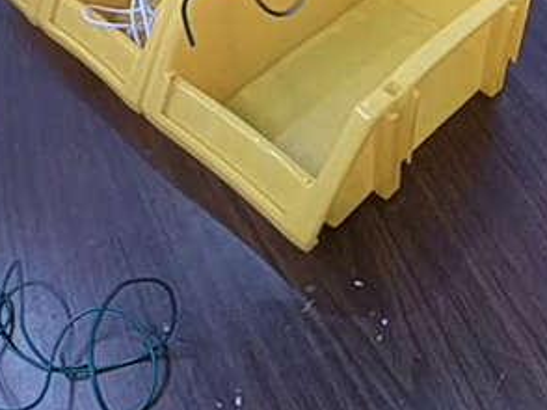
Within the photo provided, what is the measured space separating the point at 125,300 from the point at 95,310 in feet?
0.05

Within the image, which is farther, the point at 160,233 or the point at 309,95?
the point at 309,95

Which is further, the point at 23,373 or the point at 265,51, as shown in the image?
the point at 265,51

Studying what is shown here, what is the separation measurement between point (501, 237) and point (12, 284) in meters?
0.25

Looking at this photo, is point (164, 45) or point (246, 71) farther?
point (246, 71)

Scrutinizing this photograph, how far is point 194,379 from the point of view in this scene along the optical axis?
0.884ft

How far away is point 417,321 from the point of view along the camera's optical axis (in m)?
0.27

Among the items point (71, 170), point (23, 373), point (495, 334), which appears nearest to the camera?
point (495, 334)

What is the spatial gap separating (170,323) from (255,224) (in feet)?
0.21

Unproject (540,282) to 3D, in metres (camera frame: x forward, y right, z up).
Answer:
(0.269, 0.121, -0.035)

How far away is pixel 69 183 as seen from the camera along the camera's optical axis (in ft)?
1.11

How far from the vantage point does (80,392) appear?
27.3 cm

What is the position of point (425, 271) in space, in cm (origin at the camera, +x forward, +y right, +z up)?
(28.1, 6.9, -3.0)

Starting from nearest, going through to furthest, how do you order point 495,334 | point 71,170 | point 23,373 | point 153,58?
point 495,334, point 23,373, point 153,58, point 71,170

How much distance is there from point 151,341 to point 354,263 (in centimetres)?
9.9

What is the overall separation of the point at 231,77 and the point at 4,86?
16.5 centimetres

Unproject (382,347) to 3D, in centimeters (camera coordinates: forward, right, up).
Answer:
(26.5, 4.6, -6.1)

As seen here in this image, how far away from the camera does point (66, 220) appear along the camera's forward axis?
325 millimetres

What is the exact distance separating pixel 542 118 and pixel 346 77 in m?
0.11

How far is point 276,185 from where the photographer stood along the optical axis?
0.889ft

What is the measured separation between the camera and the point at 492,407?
9.54 inches

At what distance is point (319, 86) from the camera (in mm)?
346

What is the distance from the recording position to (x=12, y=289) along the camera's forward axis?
30.7 cm
